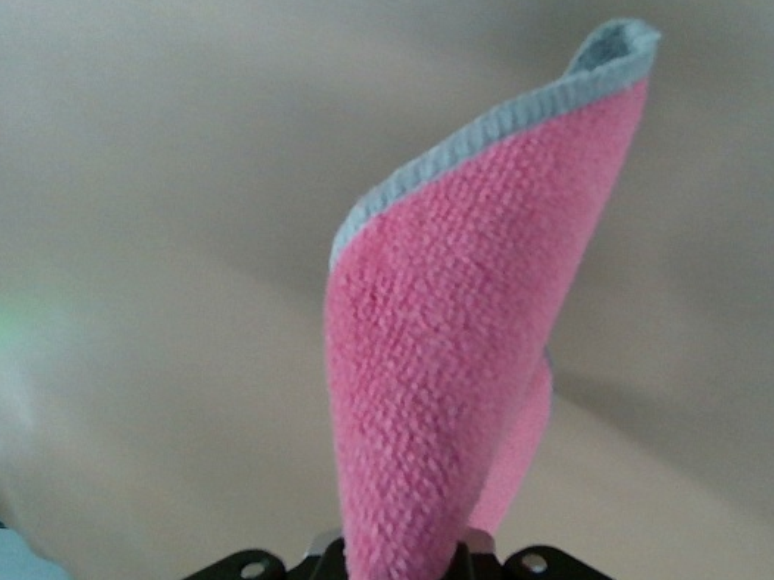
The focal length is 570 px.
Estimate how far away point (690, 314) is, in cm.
24.3
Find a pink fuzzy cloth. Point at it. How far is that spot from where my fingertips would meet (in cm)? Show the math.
Where the fingertips would meet: pixel (411, 498), depth ≈ 16.4 cm
Pink fuzzy cloth: pixel (456, 255), depth ≈ 13.6 cm
Forward = object depth - fingertip depth = 13.6 - 16.4 = -2.8 cm
Right of the fingertips ≈ 1.3 cm
Down from the fingertips ≈ -6.8 cm
Total distance = √(forward² + right² + down²) = √((-2.8)² + 1.3² + (-6.8)²) = 7.5 cm
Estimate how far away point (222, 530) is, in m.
0.529
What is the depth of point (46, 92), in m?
0.388
